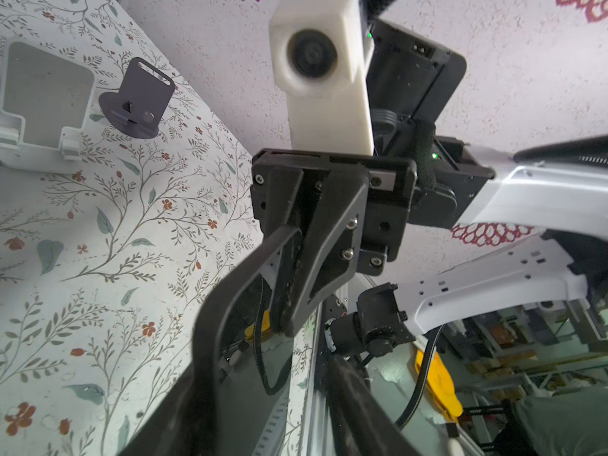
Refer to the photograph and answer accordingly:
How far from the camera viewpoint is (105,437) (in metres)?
0.188

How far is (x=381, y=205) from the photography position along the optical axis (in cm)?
16.1

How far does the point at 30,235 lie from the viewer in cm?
20.5

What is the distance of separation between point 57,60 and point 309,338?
466 mm

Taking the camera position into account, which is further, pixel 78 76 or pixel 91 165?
pixel 91 165

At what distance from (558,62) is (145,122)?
0.718 meters

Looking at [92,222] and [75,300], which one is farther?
[92,222]

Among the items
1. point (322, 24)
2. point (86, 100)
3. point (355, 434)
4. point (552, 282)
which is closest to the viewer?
point (355, 434)

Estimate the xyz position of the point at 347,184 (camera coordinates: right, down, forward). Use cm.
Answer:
(2.1, -2.1, 13.6)

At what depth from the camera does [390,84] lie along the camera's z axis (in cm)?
18.2

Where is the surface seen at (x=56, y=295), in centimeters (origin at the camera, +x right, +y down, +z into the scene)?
(-22.2, 5.7, 20.2)

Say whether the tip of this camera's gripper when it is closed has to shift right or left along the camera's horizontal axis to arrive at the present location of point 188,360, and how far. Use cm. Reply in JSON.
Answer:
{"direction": "left", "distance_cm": 11.6}

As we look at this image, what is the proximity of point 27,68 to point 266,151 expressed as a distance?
0.224 meters

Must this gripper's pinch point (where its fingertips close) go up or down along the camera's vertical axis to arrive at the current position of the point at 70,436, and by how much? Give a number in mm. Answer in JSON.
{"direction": "down", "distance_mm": 99}

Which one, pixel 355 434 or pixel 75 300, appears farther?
pixel 75 300

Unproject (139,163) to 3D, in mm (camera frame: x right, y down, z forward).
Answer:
(-236, -87, 338)

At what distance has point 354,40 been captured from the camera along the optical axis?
0.346 feet

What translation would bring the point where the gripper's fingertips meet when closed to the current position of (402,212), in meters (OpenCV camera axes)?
(0.071, -0.059, 0.068)

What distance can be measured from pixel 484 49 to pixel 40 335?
0.756m

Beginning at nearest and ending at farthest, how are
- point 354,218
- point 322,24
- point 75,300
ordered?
1. point 322,24
2. point 354,218
3. point 75,300

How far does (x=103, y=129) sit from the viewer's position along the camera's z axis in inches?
12.47

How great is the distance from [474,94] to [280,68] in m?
0.596

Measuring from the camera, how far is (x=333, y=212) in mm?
128

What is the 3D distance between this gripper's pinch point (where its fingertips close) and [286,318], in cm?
2.0

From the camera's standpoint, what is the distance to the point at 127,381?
0.217 metres

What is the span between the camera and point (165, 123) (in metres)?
0.421

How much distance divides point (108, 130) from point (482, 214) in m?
0.454
